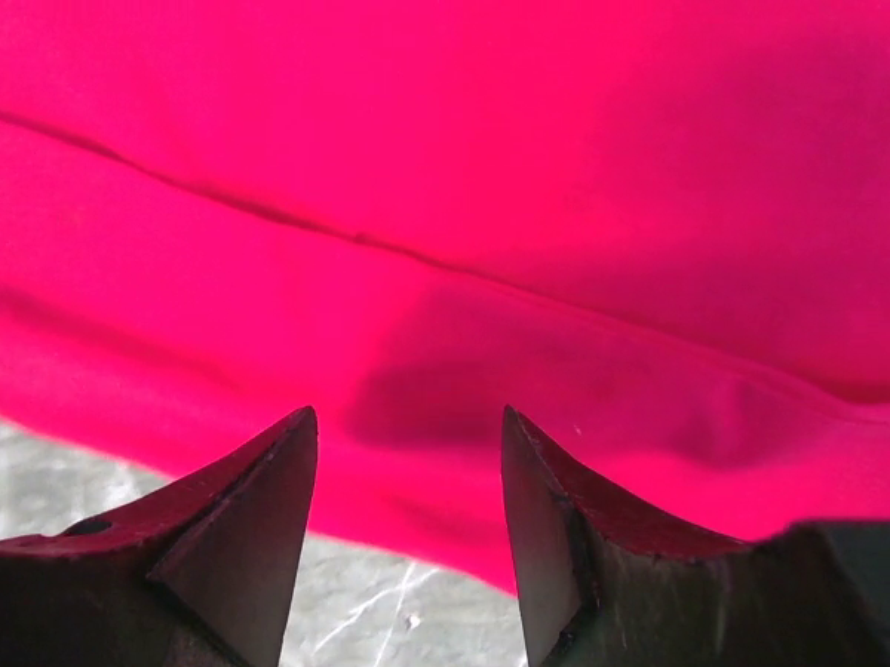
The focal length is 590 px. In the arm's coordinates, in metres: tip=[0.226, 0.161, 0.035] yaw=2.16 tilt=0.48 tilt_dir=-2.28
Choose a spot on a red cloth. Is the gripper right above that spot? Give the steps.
Red cloth: at (407, 218)
Where the gripper would land: (416, 395)
Error right in the image ~ -0.002 m
Error up in the image ~ 0.049 m
Image right, in the arm's axes = (cos(yaw), sin(yaw)) = (cos(2.16), sin(2.16)) = (-0.556, 0.831)
Image up, in the arm's axes = (-sin(yaw), cos(yaw)) = (-0.831, -0.556)
Move = error right * image right + error up * image up = -0.002 * (-0.556, 0.831) + 0.049 * (-0.831, -0.556) = (-0.040, -0.029) m
Goal = tip + move = (0.226, 0.161) + (-0.040, -0.029) = (0.186, 0.132) m
Length of the move = sqrt((-0.040)**2 + (-0.029)**2) = 0.049 m
Lined up (within 0.02 m)? 0.049 >= 0.02, so no
